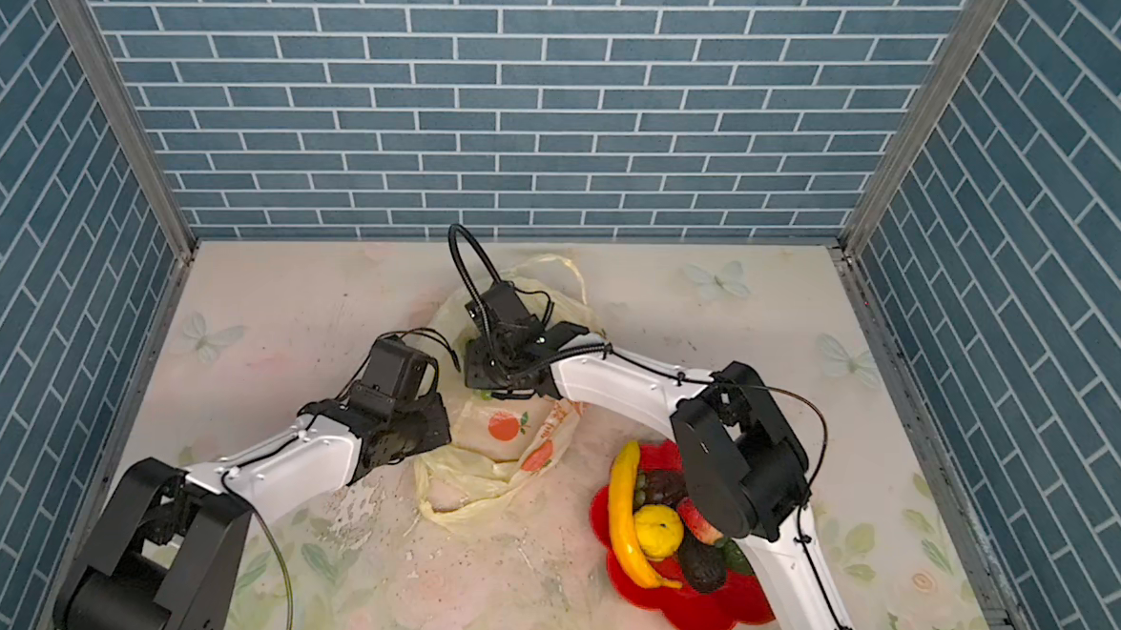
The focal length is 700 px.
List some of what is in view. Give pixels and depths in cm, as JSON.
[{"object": "yellowish plastic fruit-print bag", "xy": [498, 449], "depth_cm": 98.2}, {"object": "red flower-shaped plastic plate", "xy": [717, 614], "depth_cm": 80.7}, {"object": "yellow banana toy", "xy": [622, 481], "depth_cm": 87.2}, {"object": "dark mangosteen toy", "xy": [653, 487], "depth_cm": 89.0}, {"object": "yellow lemon toy", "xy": [659, 530], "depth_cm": 84.4}]
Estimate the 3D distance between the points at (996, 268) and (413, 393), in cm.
78.3
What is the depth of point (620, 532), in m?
0.842
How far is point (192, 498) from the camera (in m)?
0.496
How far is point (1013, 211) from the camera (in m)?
0.891
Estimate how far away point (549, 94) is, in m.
1.044
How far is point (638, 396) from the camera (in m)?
0.651
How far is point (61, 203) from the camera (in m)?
0.928
